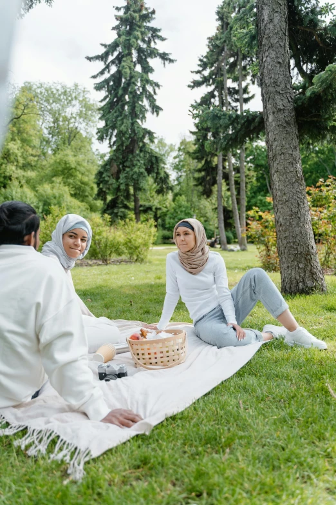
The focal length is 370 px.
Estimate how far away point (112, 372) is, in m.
2.898
